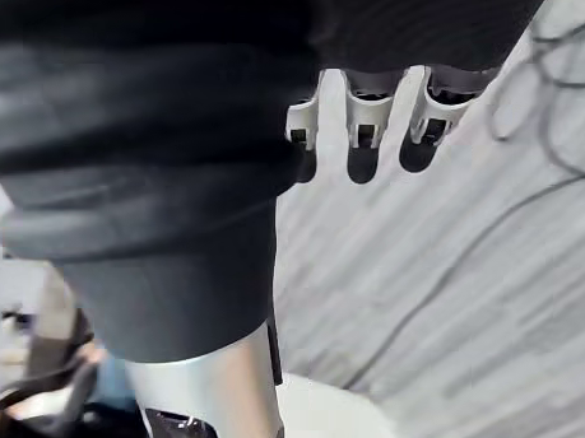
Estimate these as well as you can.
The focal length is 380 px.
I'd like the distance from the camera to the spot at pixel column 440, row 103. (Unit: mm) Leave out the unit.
121
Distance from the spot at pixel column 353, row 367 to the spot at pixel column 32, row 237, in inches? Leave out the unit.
38.8
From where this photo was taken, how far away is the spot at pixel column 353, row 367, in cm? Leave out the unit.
93.9
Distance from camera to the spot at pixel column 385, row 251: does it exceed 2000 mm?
nope
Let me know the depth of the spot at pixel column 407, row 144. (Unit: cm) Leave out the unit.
17.4
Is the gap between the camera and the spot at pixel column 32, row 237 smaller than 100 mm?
yep
